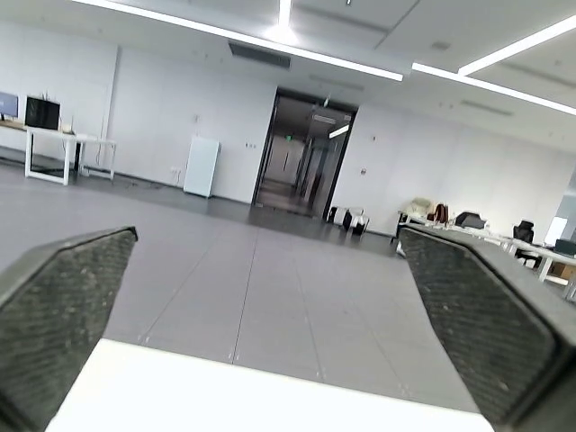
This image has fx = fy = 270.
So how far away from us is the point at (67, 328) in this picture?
0.064 m
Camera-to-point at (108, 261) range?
0.081 m
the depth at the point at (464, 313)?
0.066 m
